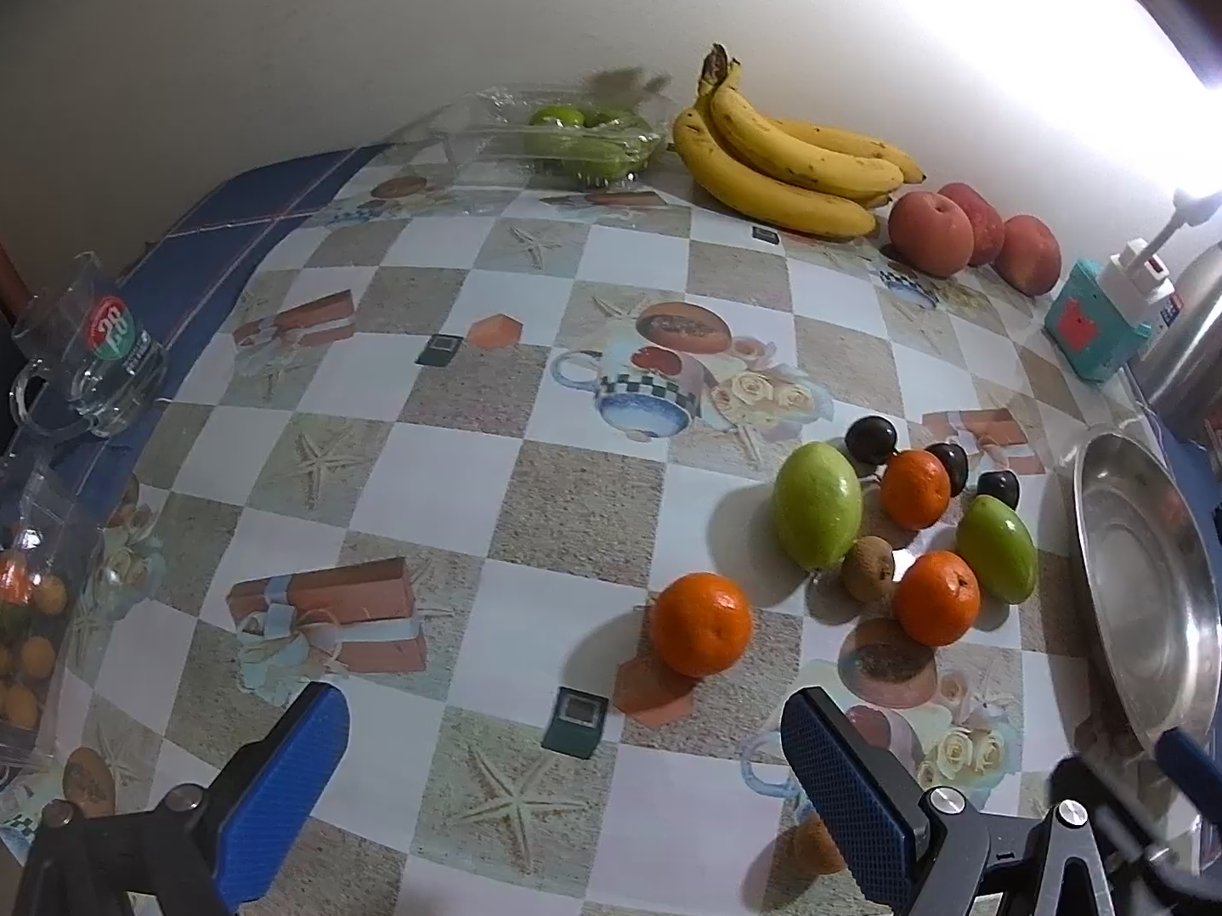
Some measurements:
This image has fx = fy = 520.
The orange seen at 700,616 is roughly 4 cm across.
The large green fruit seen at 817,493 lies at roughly 18 cm from the camera.
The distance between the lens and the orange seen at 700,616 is 16 cm.
